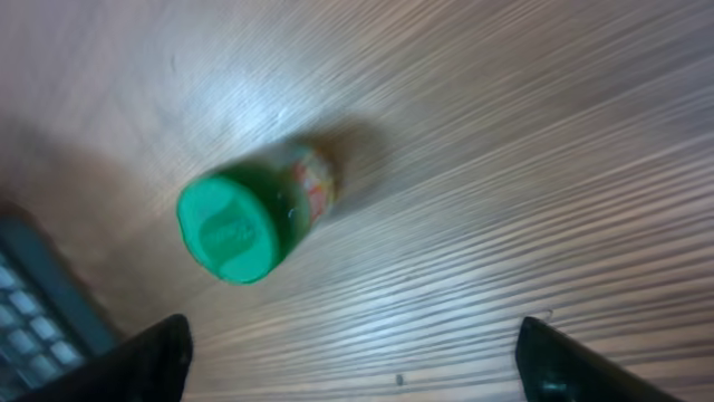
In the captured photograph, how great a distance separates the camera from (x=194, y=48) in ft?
0.840

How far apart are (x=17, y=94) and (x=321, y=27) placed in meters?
0.340

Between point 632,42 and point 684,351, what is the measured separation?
178mm

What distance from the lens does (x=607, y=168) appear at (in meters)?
0.189

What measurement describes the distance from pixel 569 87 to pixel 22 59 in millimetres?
445

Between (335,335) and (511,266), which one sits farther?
(335,335)

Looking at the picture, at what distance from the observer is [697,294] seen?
0.642 feet

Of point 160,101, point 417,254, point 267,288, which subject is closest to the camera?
point 417,254

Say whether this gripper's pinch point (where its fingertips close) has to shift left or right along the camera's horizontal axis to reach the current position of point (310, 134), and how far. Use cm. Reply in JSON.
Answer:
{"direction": "left", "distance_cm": 2.9}

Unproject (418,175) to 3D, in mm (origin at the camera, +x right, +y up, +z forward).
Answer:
(41, 15, 229)

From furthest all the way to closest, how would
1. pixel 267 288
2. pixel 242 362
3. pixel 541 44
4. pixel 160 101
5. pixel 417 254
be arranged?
pixel 242 362 > pixel 267 288 > pixel 160 101 > pixel 417 254 > pixel 541 44

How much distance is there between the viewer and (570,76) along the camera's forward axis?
0.180 metres

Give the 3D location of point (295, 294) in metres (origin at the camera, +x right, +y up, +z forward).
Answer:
(-0.050, -0.081, 0.311)

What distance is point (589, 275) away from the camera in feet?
0.699

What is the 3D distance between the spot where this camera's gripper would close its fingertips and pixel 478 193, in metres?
0.151

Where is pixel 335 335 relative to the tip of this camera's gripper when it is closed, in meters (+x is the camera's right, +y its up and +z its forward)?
(-0.016, -0.082, 0.217)

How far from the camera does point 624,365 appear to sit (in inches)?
8.91

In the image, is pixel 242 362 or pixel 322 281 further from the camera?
pixel 242 362

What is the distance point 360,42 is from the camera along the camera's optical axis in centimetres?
21.2

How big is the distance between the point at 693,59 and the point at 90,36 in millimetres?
392

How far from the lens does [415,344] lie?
282 mm

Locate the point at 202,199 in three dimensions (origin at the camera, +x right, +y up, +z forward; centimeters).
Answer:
(-7.8, 0.0, 18.7)

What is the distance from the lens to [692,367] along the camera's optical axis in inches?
8.33

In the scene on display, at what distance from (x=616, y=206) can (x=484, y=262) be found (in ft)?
0.261

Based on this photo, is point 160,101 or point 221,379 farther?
point 221,379

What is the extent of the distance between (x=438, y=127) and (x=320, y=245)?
0.127 meters

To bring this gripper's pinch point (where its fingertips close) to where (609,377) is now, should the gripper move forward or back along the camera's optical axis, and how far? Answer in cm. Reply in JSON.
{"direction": "back", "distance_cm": 3.3}
